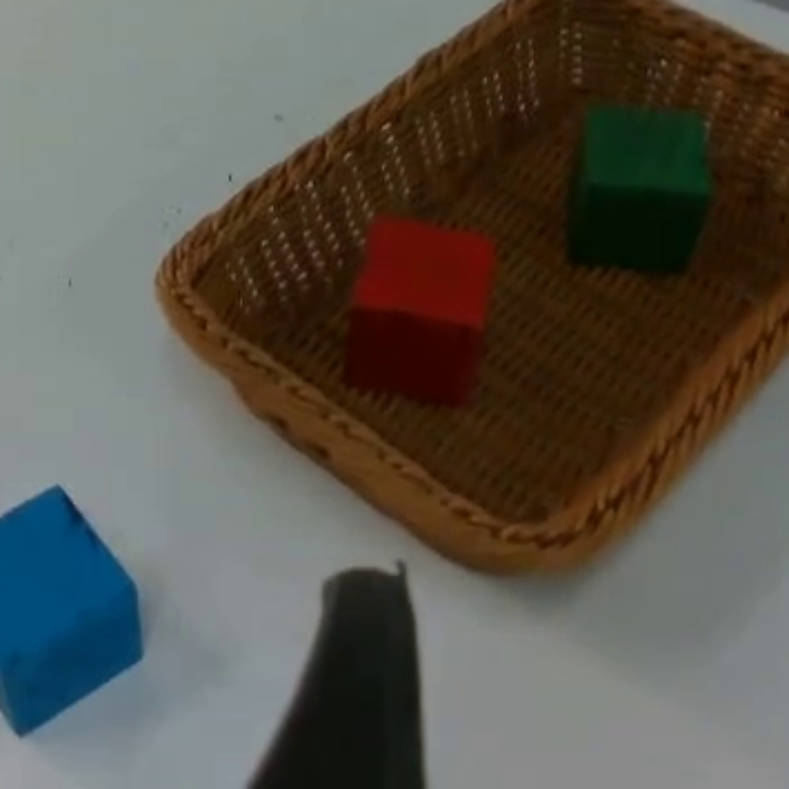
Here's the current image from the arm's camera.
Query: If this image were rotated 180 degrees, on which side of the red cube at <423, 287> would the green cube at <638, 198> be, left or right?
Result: left
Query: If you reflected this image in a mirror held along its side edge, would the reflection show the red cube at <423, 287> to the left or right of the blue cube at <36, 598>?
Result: left
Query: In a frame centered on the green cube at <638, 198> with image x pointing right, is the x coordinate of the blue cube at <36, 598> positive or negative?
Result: negative
